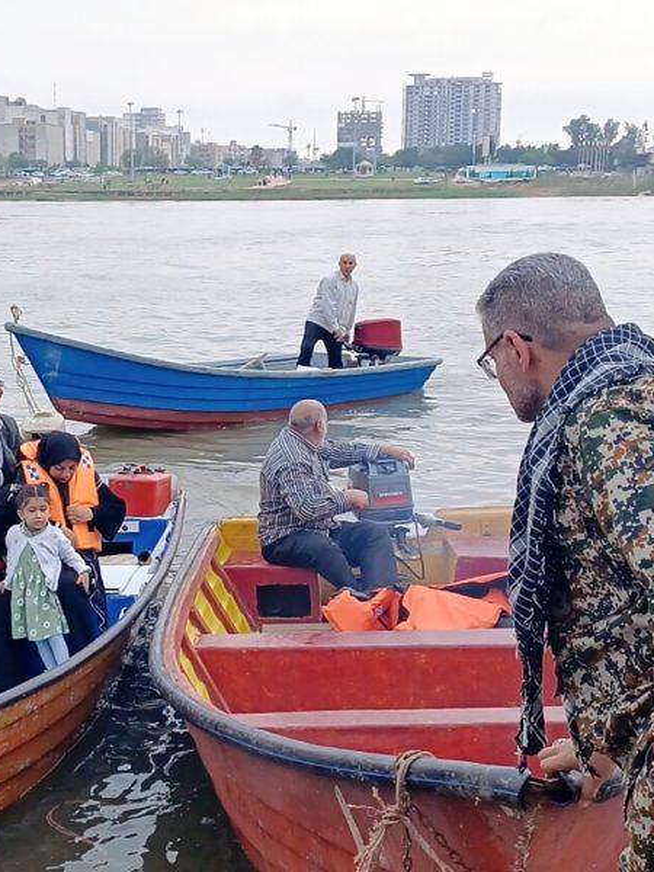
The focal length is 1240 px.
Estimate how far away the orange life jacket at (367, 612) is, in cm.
604.7
